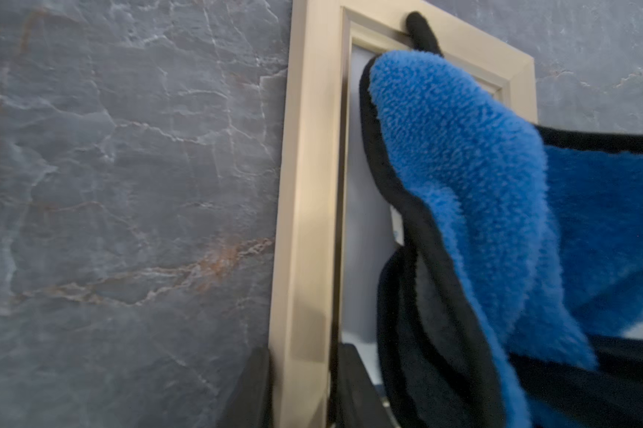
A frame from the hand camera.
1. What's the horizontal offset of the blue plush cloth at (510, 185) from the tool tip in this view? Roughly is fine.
6 cm right, approximately.
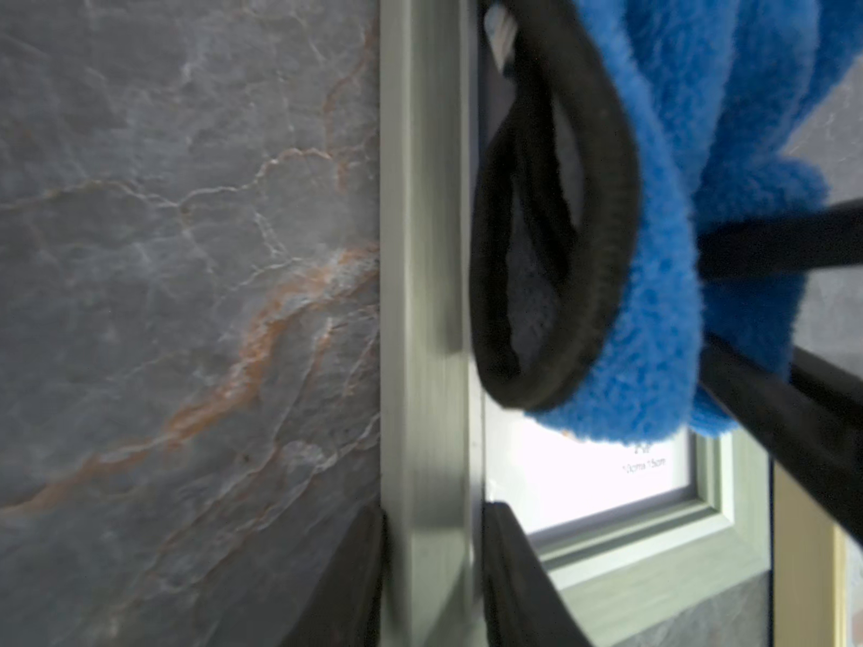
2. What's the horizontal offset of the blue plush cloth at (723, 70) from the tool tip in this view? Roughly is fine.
5 cm right, approximately.
